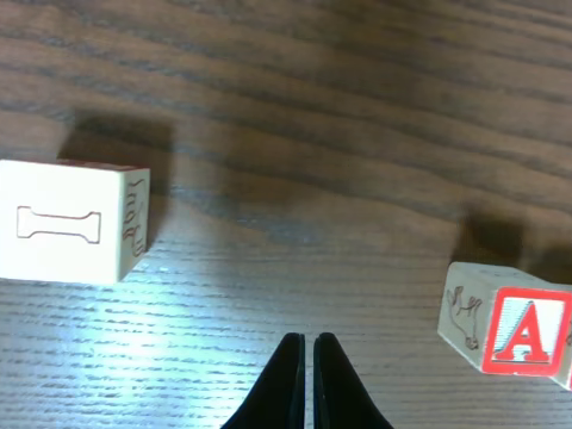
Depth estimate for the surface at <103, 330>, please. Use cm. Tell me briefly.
Estimated at 14 centimeters.
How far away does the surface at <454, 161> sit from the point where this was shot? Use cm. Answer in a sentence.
That's 14 centimeters.
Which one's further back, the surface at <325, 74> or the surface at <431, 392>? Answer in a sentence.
The surface at <431, 392> sits farther back.
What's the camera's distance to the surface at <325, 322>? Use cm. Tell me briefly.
Looks like 15 centimeters.
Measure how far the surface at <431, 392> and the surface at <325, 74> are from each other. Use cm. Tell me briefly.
Around 13 centimeters, point to point.
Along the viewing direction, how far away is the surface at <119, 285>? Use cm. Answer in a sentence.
That's 14 centimeters.
